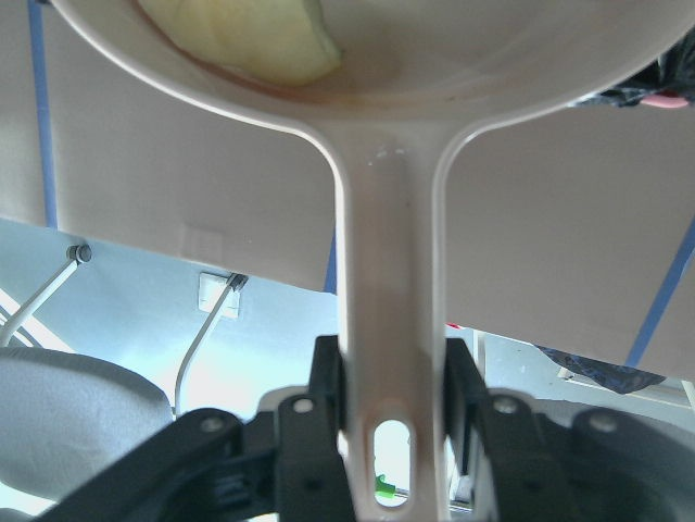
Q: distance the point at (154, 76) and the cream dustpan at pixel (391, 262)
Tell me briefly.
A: Going straight from the point at (154, 76) to the cream dustpan at pixel (391, 262) covers 8.0 centimetres.
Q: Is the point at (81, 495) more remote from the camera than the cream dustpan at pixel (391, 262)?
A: No
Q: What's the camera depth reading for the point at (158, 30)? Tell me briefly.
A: From the lens, the point at (158, 30) is about 15.2 centimetres away.
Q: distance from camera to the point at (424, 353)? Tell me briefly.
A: The point at (424, 353) sits 13.7 centimetres from the camera.
